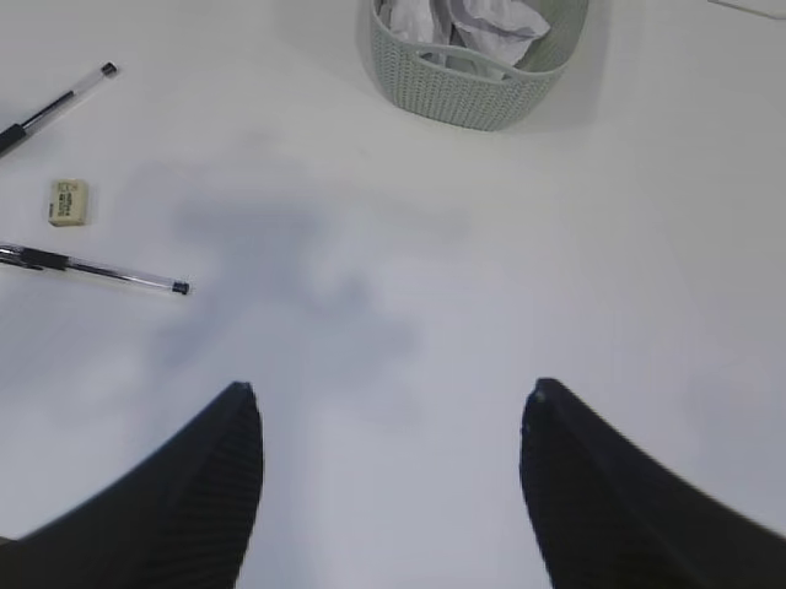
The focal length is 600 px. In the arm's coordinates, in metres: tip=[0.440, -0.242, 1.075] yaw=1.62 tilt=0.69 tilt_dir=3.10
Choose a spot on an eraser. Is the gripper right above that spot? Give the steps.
Eraser: at (69, 193)
Spot straight below the gripper: (348, 423)
Error right in the image ~ -0.197 m
Error up in the image ~ 0.161 m
Image right, in the arm's axes = (cos(yaw), sin(yaw)) = (cos(1.62), sin(1.62)) = (-0.049, 0.999)
Image up, in the arm's axes = (-sin(yaw), cos(yaw)) = (-0.999, -0.049)
Move = error right * image right + error up * image up = -0.197 * (-0.049, 0.999) + 0.161 * (-0.999, -0.049) = (-0.151, -0.205) m
Goal = tip + move = (0.440, -0.242) + (-0.151, -0.205) = (0.289, -0.447) m
Distance to move = sqrt((-0.151)**2 + (-0.205)**2) = 0.255 m
Lined up (within 0.02 m)? 0.255 >= 0.02, so no
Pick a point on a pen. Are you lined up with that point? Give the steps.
Pen: at (20, 257)
Spot straight below the gripper: (348, 423)
Error right in the image ~ -0.223 m
Error up in the image ~ 0.113 m
Image right, in the arm's axes = (cos(yaw), sin(yaw)) = (cos(1.62), sin(1.62)) = (-0.049, 0.999)
Image up, in the arm's axes = (-sin(yaw), cos(yaw)) = (-0.999, -0.049)
Move = error right * image right + error up * image up = -0.223 * (-0.049, 0.999) + 0.113 * (-0.999, -0.049) = (-0.102, -0.228) m
Goal = tip + move = (0.440, -0.242) + (-0.102, -0.228) = (0.338, -0.470) m
Distance to move = sqrt((-0.102)**2 + (-0.228)**2) = 0.250 m
Lined up (within 0.02 m)? 0.250 >= 0.02, so no
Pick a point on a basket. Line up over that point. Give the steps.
Basket: at (426, 88)
Spot straight below the gripper: (348, 423)
Error right in the image ~ 0.056 m
Error up in the image ~ 0.240 m
Image right, in the arm's axes = (cos(yaw), sin(yaw)) = (cos(1.62), sin(1.62)) = (-0.049, 0.999)
Image up, in the arm's axes = (-sin(yaw), cos(yaw)) = (-0.999, -0.049)
Move = error right * image right + error up * image up = 0.056 * (-0.049, 0.999) + 0.240 * (-0.999, -0.049) = (-0.243, 0.044) m
Goal = tip + move = (0.440, -0.242) + (-0.243, 0.044) = (0.197, -0.198) m
Distance to move = sqrt((-0.243)**2 + 0.044**2) = 0.247 m
Already lined up (within 0.02 m)? 0.247 >= 0.02, so no
